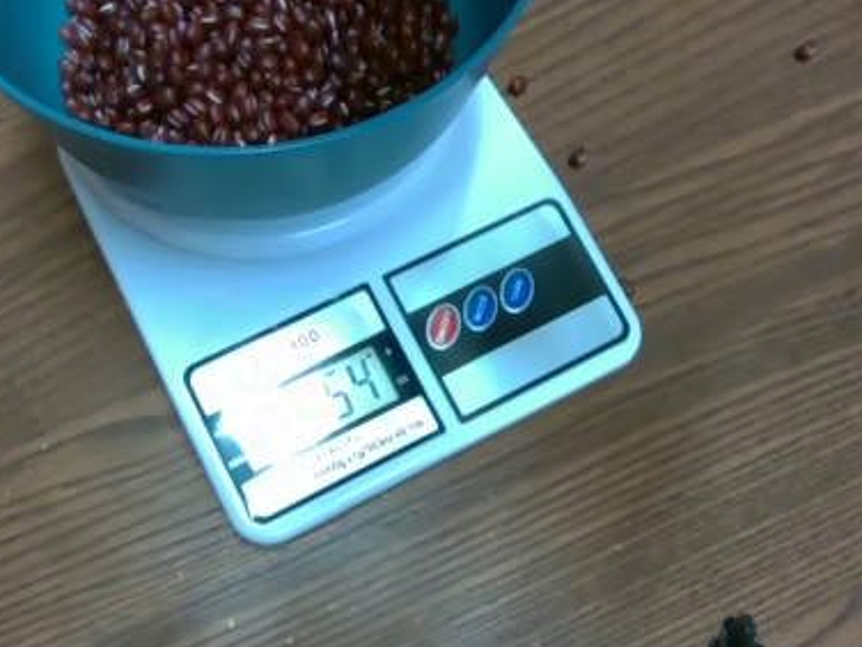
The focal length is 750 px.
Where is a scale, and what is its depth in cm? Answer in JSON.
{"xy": [367, 326], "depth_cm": 24.5}
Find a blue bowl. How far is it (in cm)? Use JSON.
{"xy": [271, 180], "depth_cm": 18.7}
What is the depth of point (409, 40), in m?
0.24
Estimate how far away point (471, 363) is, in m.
0.24
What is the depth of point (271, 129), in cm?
22.5
